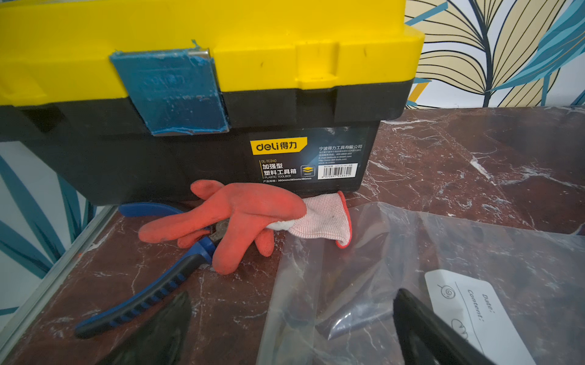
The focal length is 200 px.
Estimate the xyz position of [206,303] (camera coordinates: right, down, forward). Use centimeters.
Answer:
(-7.4, 9.8, 17.6)

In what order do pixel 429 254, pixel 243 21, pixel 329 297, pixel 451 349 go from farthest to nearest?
pixel 429 254 > pixel 329 297 > pixel 243 21 > pixel 451 349

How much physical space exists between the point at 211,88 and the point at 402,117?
0.348 metres

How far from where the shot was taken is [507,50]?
0.361 meters

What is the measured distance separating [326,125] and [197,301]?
18.3 cm

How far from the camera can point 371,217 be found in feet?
0.746

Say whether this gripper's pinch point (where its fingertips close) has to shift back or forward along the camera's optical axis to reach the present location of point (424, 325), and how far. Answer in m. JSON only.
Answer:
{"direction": "back", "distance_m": 0.022}

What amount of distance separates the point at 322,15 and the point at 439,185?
23.3 cm

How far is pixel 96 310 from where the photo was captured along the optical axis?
0.177 metres

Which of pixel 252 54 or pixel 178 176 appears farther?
pixel 178 176

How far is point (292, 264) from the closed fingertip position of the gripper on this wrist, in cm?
10.3

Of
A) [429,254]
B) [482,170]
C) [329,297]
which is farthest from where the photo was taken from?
[482,170]

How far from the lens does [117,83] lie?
0.462ft

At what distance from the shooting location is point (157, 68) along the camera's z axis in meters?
0.136

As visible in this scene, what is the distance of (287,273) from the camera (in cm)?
19.0

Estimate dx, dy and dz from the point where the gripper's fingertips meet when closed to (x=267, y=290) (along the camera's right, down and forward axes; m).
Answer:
(-0.022, 0.040, 0.086)

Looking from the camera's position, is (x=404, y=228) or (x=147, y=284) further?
(x=404, y=228)

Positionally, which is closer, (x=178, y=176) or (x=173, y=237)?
(x=173, y=237)

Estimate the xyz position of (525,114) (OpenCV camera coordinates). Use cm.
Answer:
(41.6, -11.3, 36.3)

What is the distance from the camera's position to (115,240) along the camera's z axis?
0.222m

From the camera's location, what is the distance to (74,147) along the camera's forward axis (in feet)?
0.601

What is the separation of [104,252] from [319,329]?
227 mm

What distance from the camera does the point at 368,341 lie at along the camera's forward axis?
0.154 meters

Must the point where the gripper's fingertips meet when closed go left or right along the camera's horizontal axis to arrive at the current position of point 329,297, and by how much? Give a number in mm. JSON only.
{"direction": "right", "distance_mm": 32}

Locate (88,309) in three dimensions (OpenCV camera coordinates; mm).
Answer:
(-177, 104, 177)

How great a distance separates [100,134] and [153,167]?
4.7 cm

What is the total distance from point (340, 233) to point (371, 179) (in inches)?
4.24
